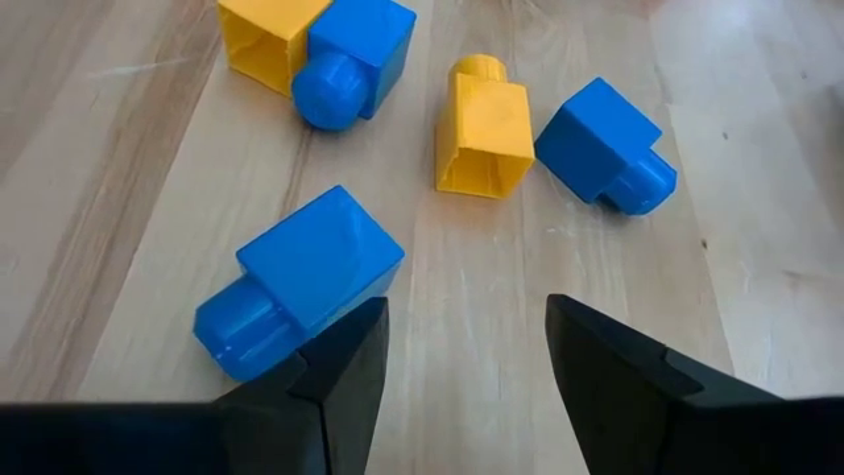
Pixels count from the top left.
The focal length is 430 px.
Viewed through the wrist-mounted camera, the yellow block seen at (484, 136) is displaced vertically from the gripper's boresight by 1.4 inches up.
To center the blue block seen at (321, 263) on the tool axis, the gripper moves 1.6 inches left and 0.2 inches up.
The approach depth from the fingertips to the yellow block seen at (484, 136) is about 2.6 inches.
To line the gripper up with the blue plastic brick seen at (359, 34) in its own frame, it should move 1.4 inches left and 2.8 inches up.
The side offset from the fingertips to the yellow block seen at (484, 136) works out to 0.4 inches right.
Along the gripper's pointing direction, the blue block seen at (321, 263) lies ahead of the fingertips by 0.7 inches.
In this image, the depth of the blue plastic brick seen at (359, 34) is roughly 6.5 inches.
